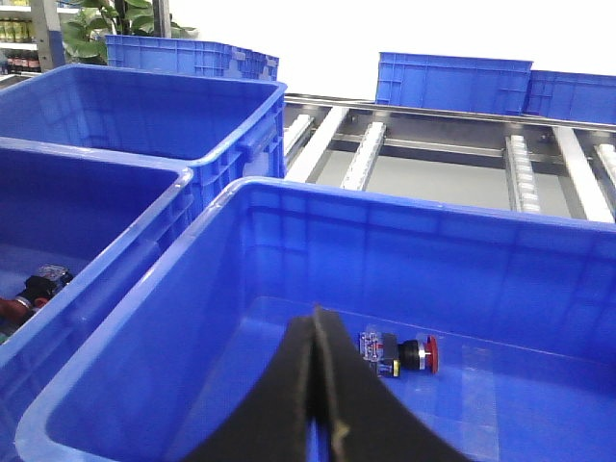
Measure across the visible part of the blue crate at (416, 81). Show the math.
Physical span ≈ 41.8 cm
Edges: (378, 77), (525, 88)
Span in the image = √((525 − 378)² + (88 − 77)²) = 147 px
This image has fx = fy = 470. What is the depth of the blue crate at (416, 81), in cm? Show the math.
Distance = focal length × physical span ÷ span in the image = 470 × 41.8 ÷ 147 = 133.6 cm
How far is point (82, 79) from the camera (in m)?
0.882
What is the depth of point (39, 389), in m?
0.337
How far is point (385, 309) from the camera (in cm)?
53.5
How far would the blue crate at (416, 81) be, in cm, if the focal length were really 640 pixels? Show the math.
Distance = focal length × physical span ÷ span in the image = 640 × 41.8 ÷ 147 = 182.0 cm
